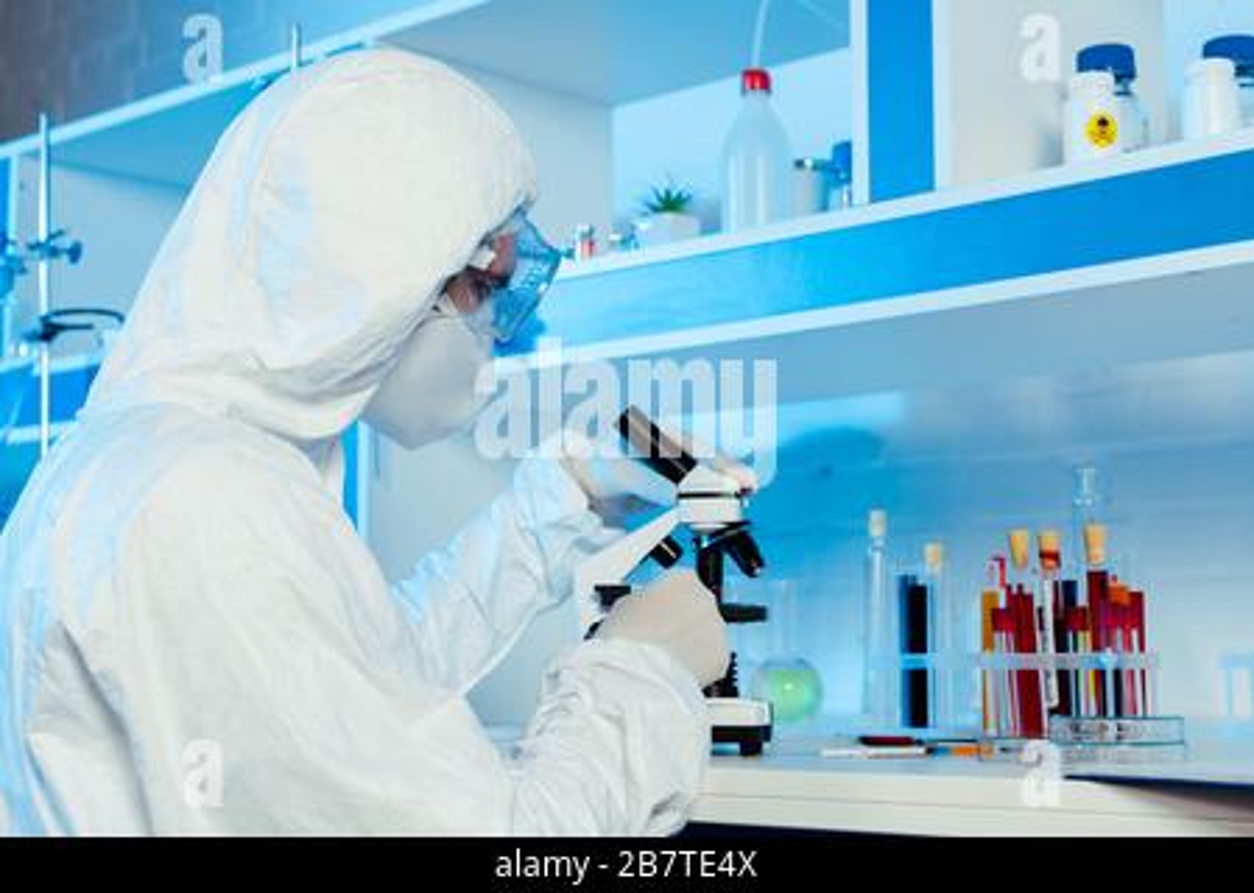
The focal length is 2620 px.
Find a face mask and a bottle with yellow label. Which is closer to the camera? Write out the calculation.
Face mask: pixel (431, 383), depth ≈ 231.6 cm
Bottle with yellow label: pixel (1093, 118), depth ≈ 267.2 cm
Depths: 231.6 < 267.2
Answer: face mask
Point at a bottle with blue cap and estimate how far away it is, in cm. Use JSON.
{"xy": [1121, 90], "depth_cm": 272.1}
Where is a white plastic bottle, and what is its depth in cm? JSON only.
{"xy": [758, 160], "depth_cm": 302.9}
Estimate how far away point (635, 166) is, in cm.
342.5
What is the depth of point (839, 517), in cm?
319.3
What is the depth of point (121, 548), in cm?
198.9
